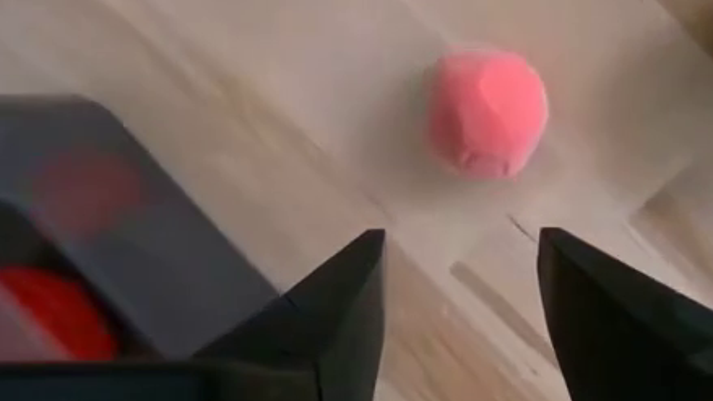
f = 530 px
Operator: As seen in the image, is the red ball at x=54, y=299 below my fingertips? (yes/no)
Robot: Yes
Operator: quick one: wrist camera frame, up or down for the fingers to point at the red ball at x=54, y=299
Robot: Down
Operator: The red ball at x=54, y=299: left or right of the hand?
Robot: Left
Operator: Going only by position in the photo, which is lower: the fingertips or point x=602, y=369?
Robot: Point x=602, y=369
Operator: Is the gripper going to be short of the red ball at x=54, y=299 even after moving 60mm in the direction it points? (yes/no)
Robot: No
